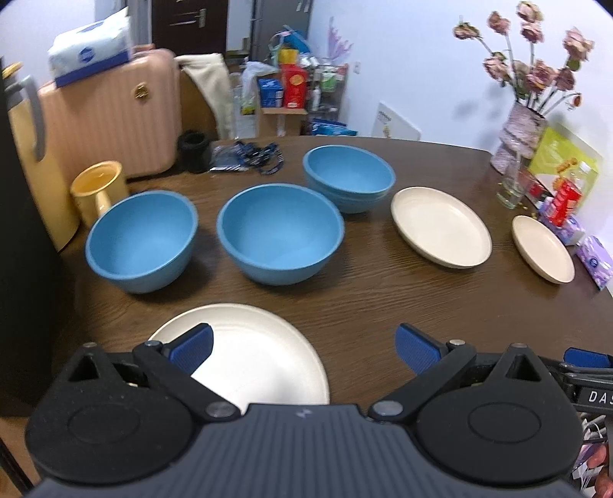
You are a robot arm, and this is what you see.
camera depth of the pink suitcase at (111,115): 34.7 centimeters
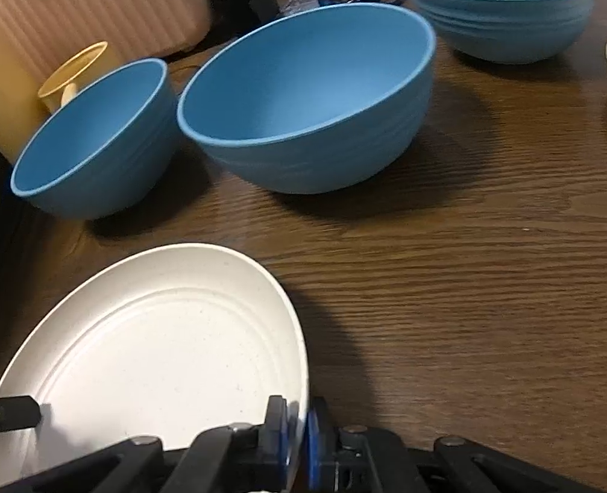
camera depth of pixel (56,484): 6.1 centimeters
